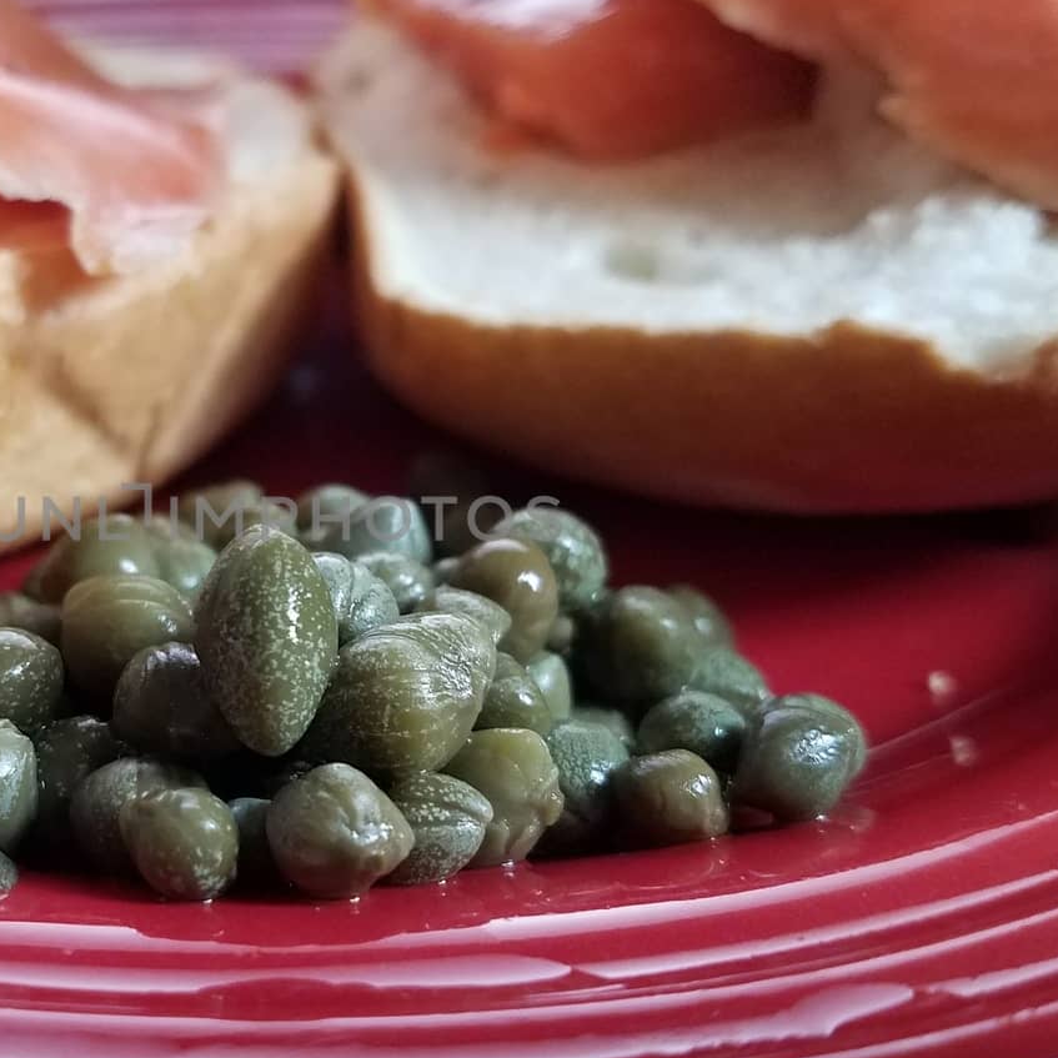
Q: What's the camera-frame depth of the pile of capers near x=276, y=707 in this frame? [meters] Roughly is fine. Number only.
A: 0.10
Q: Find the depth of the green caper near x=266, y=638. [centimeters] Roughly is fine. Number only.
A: 10
